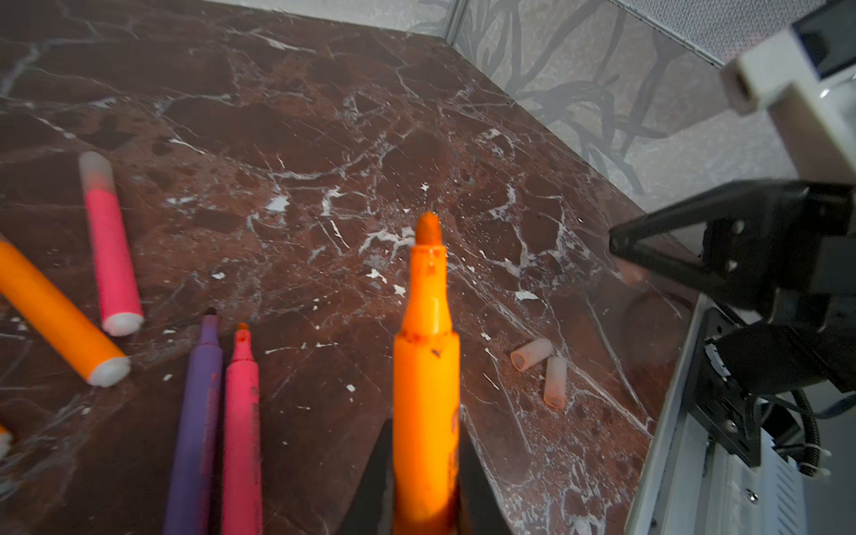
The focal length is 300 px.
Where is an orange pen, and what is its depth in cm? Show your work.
Pixel: (426, 359)
Endpoints: (394, 373), (459, 374)
Apparent size = sqrt((459 - 394)^2 + (374 - 373)^2) = 65 px
True size ≈ 1.4 cm
Depth = focal length * true size / apparent size = 300 * 1.4 / 65 = 6.5 cm
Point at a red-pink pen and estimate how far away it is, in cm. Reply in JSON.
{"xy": [242, 452], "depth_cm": 14.6}
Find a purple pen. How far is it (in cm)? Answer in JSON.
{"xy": [188, 446], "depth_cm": 14.1}
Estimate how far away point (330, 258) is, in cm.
24.3
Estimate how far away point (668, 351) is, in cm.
33.2
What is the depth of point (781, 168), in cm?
47.1
